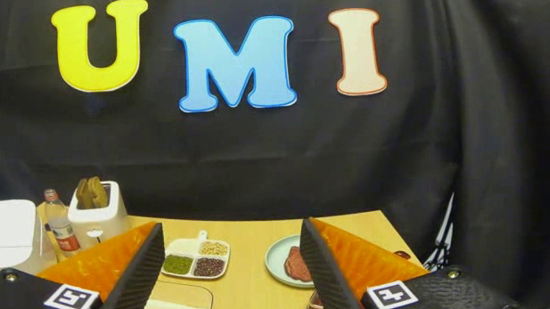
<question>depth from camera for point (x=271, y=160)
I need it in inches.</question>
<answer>34.0 in</answer>
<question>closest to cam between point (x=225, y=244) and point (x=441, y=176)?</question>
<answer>point (x=225, y=244)</answer>
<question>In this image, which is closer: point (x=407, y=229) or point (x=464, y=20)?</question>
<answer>point (x=464, y=20)</answer>
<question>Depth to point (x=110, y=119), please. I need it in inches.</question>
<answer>29.4 in</answer>
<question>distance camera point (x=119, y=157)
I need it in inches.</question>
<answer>31.1 in</answer>
